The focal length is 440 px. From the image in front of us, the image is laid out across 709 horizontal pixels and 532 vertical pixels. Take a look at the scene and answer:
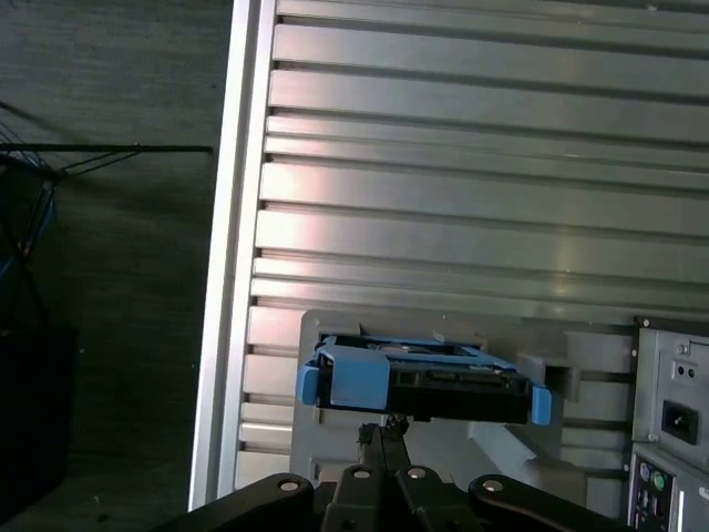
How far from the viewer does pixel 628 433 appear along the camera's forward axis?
359 millimetres

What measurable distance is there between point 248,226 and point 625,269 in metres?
0.316

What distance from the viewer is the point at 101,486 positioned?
1162mm

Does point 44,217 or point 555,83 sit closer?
point 555,83

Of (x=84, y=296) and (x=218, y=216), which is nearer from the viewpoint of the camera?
(x=218, y=216)

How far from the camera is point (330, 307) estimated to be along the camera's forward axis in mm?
361

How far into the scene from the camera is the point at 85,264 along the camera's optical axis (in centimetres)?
119.0

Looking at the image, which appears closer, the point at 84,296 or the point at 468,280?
the point at 468,280

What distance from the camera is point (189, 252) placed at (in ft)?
3.893

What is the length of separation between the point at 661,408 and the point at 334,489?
336 millimetres

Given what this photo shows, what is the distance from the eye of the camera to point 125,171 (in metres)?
1.201

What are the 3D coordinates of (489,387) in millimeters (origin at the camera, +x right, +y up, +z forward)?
(65, -55, 208)

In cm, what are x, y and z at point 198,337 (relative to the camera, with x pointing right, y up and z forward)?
(-41.3, -17.5, 117.6)

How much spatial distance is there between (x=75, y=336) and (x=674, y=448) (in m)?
1.308

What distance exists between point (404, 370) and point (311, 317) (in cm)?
15.9

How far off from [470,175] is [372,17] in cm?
15.8

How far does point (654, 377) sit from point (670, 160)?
182 millimetres

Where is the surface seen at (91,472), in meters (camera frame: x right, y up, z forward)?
(-0.700, -0.537, 1.162)

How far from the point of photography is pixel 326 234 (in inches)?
14.33

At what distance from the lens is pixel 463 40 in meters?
0.368

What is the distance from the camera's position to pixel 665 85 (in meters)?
0.366
